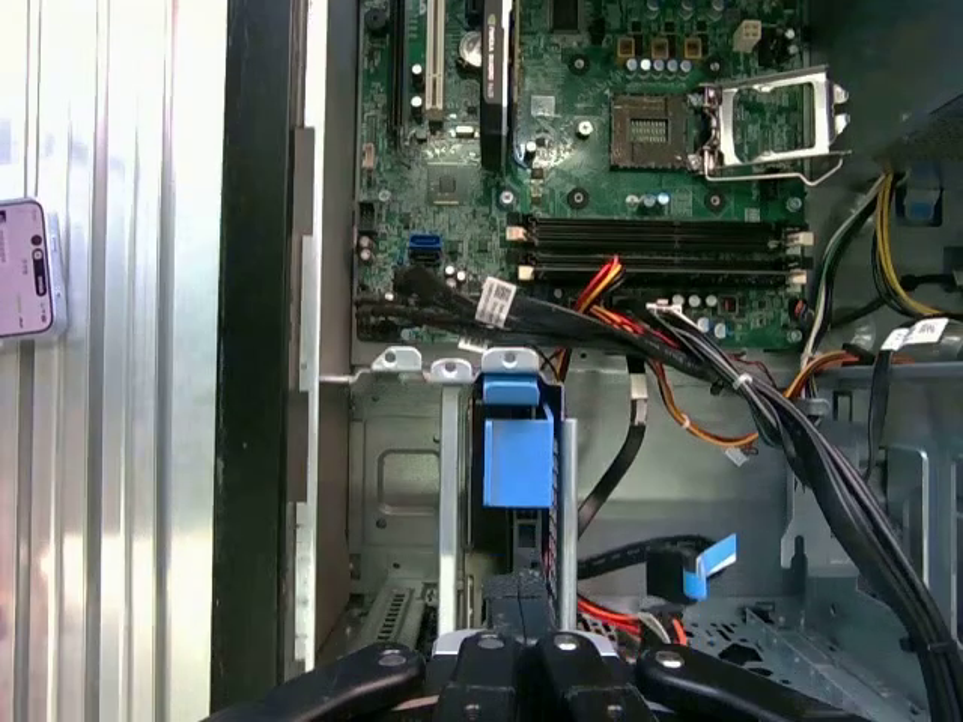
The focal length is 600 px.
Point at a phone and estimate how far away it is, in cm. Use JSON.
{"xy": [32, 271], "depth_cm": 32.9}
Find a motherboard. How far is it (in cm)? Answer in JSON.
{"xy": [533, 131], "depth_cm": 32.6}
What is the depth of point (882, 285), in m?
0.301
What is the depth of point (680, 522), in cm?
33.7
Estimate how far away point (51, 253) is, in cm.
33.0
